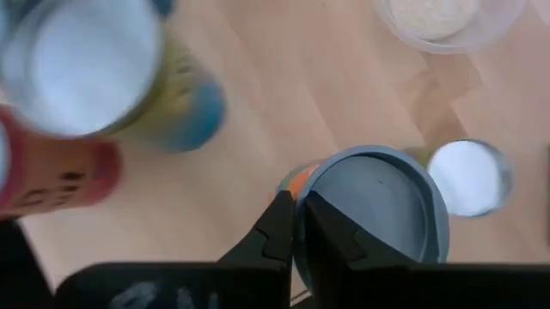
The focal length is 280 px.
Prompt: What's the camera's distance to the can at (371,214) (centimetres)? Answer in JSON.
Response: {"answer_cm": 11.2}

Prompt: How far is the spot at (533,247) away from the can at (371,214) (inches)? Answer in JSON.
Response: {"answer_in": 13.1}

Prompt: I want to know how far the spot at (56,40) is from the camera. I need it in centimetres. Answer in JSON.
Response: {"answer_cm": 11.3}

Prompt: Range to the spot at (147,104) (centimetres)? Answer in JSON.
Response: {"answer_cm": 11.4}

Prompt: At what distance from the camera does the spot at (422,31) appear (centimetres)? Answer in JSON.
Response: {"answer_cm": 32.9}

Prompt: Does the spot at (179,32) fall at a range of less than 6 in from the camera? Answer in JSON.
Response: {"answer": false}

